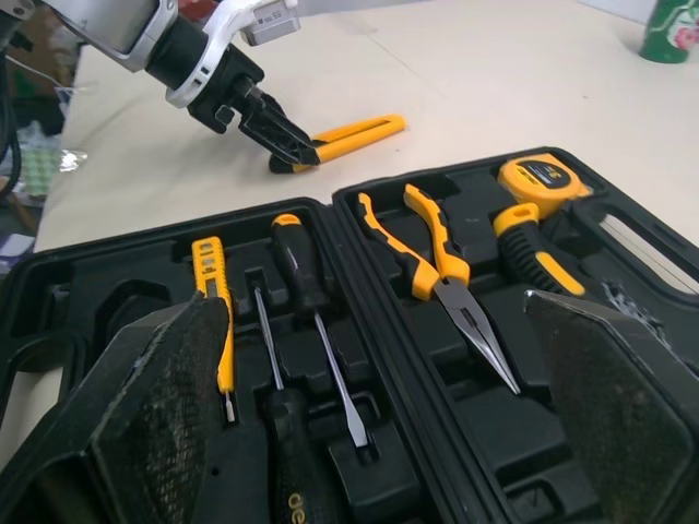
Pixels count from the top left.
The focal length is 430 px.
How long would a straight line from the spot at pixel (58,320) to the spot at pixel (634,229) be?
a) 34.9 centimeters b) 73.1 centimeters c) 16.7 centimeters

a)

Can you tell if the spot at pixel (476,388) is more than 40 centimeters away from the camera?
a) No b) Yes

a)

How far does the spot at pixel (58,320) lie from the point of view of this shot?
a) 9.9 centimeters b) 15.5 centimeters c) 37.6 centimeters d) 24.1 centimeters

d)

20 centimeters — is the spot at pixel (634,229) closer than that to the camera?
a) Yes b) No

b)

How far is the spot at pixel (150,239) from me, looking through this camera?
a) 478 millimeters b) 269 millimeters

b)

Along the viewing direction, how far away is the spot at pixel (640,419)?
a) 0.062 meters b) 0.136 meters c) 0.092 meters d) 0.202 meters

a)

